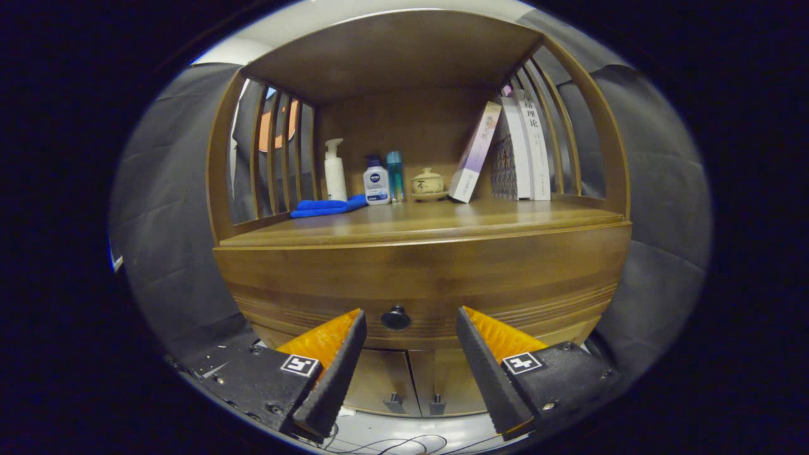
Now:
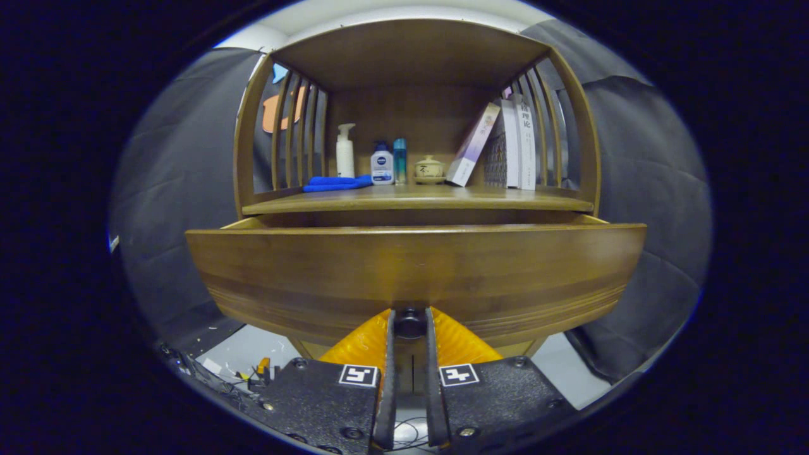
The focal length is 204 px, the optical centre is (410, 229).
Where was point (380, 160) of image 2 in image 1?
[374, 177]
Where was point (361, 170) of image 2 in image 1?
[355, 189]
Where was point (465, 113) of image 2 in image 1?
[463, 116]
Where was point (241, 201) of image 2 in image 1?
[218, 234]
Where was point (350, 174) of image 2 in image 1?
[341, 196]
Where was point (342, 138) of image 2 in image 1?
[331, 155]
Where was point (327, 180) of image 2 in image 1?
[315, 204]
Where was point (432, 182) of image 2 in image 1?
[433, 198]
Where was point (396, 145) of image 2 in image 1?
[390, 159]
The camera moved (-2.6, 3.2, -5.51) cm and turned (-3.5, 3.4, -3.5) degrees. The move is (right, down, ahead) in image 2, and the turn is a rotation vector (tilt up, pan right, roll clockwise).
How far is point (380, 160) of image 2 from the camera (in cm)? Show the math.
Match in image 1: (374, 177)
Lens distortion: too large to triangulate
Depth ≈ 49.9 cm
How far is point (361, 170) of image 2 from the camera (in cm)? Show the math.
Match in image 1: (355, 189)
Lens distortion: too large to triangulate
Depth ≈ 55.7 cm
